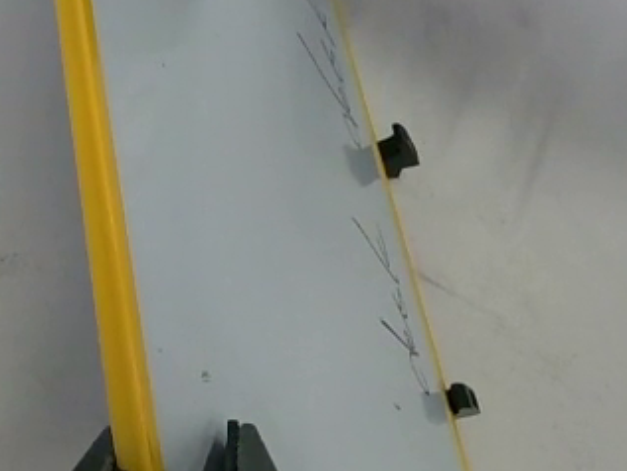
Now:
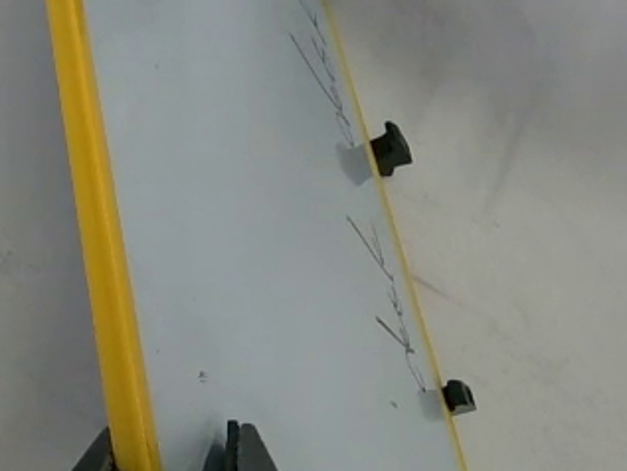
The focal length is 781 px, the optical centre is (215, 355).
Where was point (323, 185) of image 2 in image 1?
[328, 183]
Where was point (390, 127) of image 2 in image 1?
[397, 129]
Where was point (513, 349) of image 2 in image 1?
[520, 346]
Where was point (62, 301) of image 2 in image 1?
[68, 302]
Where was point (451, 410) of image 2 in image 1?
[455, 413]
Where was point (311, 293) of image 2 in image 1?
[318, 291]
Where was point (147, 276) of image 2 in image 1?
[155, 273]
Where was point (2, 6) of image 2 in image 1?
[6, 9]
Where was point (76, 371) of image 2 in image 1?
[83, 372]
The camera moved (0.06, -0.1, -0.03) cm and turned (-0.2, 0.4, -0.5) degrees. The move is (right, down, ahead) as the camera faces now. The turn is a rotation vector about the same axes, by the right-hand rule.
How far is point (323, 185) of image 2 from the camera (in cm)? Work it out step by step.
Same point in image 1: (328, 183)
Lens distortion: small
Corrected for the turn = (328, 183) rotated by (0.2, -0.4, 0.5) degrees = (324, 181)
Parallax in y = 181 - 185 = -4 px, too small to triangulate
Estimated depth ≈ 30.4 cm
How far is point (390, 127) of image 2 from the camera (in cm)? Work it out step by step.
Same point in image 1: (397, 129)
Lens distortion: small
Corrected for the turn = (397, 129) rotated by (0.2, -0.4, 0.5) degrees = (393, 128)
Parallax in x = 393 - 390 = 3 px, too small to triangulate
Estimated depth ≈ 42.1 cm
